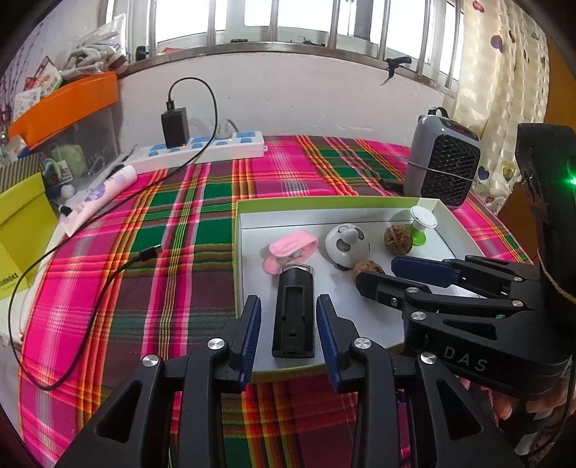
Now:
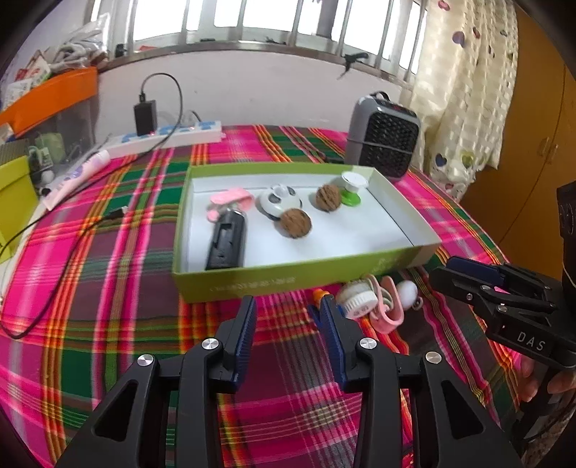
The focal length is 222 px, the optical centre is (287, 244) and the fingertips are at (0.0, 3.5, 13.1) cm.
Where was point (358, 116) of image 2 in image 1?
[421, 137]
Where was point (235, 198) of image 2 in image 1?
[299, 247]
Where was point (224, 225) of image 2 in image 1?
[291, 288]
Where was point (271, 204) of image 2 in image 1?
[339, 252]
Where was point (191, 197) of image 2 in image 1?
[240, 237]
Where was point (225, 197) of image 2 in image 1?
[287, 246]
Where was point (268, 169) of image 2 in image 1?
[329, 203]
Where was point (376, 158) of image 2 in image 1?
[439, 186]
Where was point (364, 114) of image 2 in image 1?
[428, 136]
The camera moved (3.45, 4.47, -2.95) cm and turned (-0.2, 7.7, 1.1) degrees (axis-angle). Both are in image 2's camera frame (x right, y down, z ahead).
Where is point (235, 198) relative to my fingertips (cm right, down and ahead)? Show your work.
In image 1: (299, 247)
Lens distortion: small
Corrected for the turn = (299, 247) rotated by (0.2, -7.7, -1.1) degrees = (269, 246)
Parallax in y = 246 - 198 = 48 px
Pixels from centre = 246 - 244 = 2 px
Depth = (focal length * move down - pixels from centre * move ahead) / parallax = (222 * 4.47 - 2 * (-2.95)) / 48 = (992.34 - (-5.9)) / 48 = 998.24 / 48 = 20.8 cm
Right of the camera ≈ -5.1 cm
Down from the camera ≈ -4.5 cm
From the fingertips = (right, down, depth) - fingertips = (-5.1, -4.5, 20.8) - (0.0, 3.5, 13.1) = (-5.1, -8.0, 7.7) cm
Would the fingertips close on that exact spot? no
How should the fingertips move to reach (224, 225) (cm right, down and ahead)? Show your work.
In image 1: (291, 288)
Lens distortion: small
Corrected for the turn = (291, 288) rotated by (0.2, -7.7, -1.1) degrees = (262, 288)
Parallax in y = 288 - 225 = 63 px
Pixels from centre = 288 - 244 = 44 px
Depth = (focal length * move down - pixels from centre * move ahead) / parallax = (222 * 4.47 - 44 * (-2.95)) / 63 = (992.34 - (-129.8)) / 63 = 1122.14 / 63 = 17.8 cm
Right of the camera ≈ -5.3 cm
Down from the camera ≈ -1.6 cm
From the fingertips = (right, down, depth) - fingertips = (-5.3, -1.6, 17.8) - (0.0, 3.5, 13.1) = (-5.3, -5.1, 4.7) cm
Would the fingertips close on that exact spot? no
